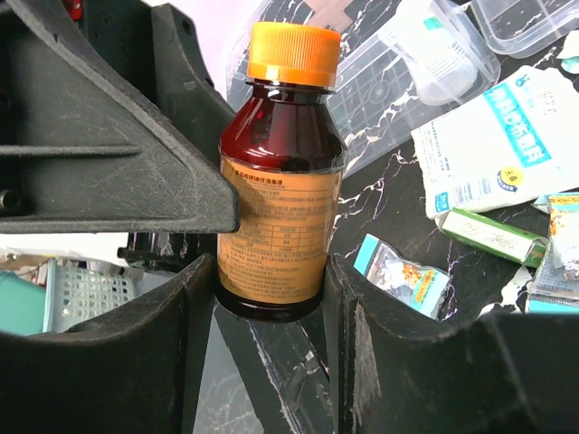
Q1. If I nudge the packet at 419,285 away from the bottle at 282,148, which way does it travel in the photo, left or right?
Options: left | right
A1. right

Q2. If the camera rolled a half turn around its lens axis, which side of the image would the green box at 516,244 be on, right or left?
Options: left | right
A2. left

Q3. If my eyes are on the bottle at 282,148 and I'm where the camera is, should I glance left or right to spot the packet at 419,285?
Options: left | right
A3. right

